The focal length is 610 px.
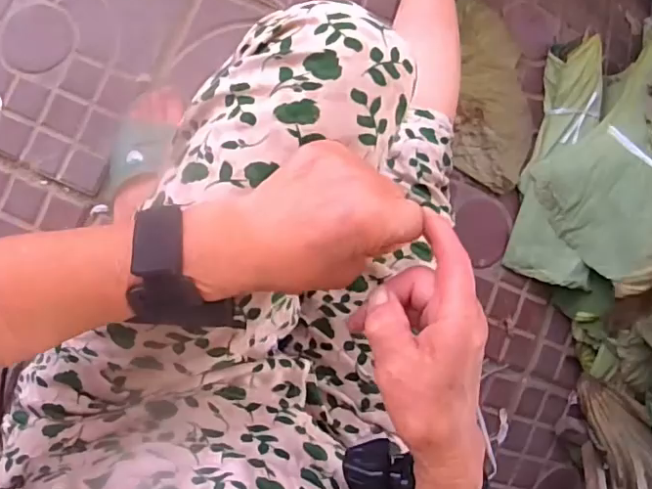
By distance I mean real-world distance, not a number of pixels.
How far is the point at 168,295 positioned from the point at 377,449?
0.567 ft

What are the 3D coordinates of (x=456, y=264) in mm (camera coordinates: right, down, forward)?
(73, 13, 331)

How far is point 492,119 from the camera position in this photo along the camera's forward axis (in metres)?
0.824

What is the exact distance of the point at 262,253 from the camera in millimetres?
314

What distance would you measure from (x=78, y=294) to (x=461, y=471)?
23.7cm

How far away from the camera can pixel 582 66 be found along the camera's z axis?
2.716 feet

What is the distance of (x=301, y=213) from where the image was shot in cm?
32.5

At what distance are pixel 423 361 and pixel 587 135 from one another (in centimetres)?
63.5

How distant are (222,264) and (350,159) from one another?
0.095 metres

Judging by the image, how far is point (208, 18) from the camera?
2.310 feet

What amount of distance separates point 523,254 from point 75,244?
67.7 cm

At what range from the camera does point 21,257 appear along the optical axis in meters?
0.279

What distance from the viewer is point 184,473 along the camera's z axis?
322 millimetres

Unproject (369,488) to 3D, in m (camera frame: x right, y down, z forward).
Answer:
(0.037, 0.165, 0.387)

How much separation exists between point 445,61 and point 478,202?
22.2 cm

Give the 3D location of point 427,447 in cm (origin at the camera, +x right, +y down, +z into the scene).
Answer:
(6.0, 11.2, 32.0)

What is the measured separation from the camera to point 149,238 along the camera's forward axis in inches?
12.09

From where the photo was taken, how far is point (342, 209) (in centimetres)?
32.5
